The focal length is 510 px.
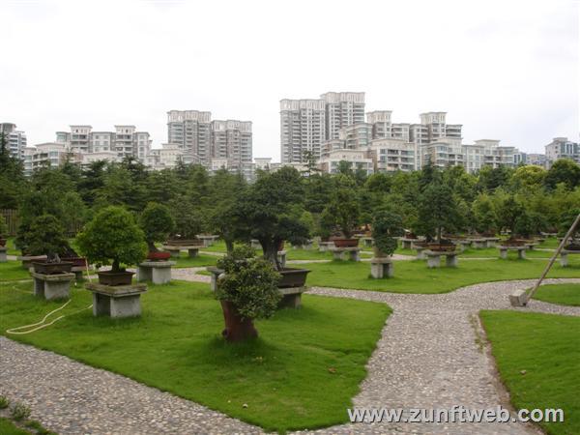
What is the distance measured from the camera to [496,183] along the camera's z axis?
63.4m

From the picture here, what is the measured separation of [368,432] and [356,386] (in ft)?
5.14

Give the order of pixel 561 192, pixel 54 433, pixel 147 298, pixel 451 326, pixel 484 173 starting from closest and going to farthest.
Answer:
pixel 54 433 → pixel 451 326 → pixel 147 298 → pixel 561 192 → pixel 484 173

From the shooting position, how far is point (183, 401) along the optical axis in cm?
655

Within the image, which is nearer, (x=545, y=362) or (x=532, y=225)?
(x=545, y=362)

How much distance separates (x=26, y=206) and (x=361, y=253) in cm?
1894

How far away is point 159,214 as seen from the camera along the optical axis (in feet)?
59.7

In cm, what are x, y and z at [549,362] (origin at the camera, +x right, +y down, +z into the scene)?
(403, 226, 793)

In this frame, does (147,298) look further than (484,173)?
No

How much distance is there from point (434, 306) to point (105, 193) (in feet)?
106

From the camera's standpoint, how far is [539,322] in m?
11.1

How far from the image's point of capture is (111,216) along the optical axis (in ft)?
38.6

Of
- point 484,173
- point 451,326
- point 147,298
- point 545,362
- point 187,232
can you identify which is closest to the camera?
point 545,362

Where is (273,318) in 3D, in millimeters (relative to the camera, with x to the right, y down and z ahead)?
(-377, 2253, 11406)

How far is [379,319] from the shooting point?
1181cm

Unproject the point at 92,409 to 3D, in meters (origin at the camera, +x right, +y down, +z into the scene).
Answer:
(-2.45, 2.38, 6.35)

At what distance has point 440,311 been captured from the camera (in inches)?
516

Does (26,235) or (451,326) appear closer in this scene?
(451,326)

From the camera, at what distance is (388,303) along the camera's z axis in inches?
560

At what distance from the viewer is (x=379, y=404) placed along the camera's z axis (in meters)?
6.68

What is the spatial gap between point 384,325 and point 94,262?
22.1 ft

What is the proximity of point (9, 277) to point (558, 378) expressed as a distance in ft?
55.5

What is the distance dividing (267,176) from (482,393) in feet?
29.1
